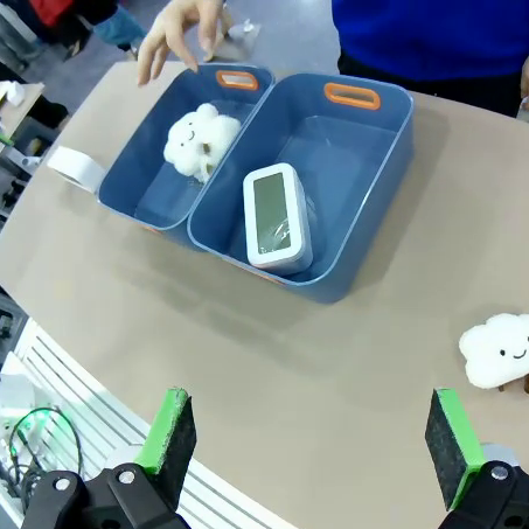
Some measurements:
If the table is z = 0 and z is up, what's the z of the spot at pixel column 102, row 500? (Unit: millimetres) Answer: 390 mm
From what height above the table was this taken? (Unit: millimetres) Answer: 471 mm
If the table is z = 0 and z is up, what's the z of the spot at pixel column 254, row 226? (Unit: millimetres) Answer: 60 mm
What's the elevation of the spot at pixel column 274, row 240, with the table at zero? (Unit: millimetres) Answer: 60 mm
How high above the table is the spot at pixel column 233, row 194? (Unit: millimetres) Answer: 50 mm
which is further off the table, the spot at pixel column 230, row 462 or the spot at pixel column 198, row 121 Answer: the spot at pixel column 198, row 121
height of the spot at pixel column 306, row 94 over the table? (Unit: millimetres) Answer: 56 mm
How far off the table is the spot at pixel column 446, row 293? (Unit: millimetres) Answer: 0 mm
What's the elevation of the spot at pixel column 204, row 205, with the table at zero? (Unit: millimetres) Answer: 86 mm
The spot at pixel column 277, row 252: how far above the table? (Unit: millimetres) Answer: 60 mm
